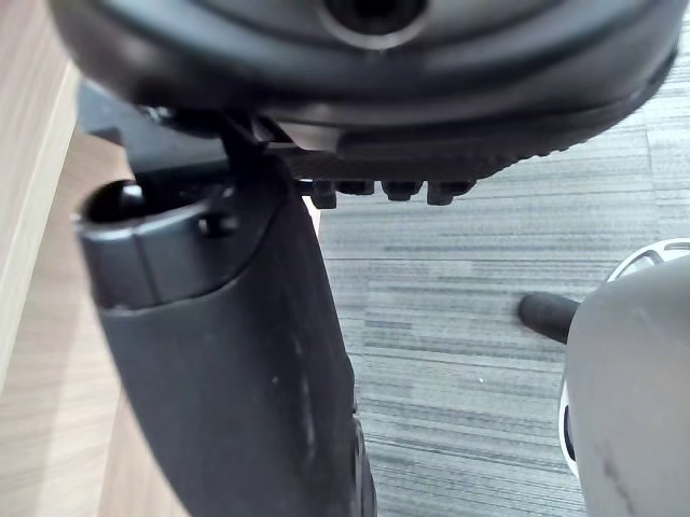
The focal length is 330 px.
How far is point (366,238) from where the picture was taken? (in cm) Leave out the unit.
65.6
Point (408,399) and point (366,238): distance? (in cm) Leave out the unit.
31.1
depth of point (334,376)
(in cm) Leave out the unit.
8.1
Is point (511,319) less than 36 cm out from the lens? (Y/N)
N
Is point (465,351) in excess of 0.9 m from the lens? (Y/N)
N
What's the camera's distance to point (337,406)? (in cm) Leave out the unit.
8.0
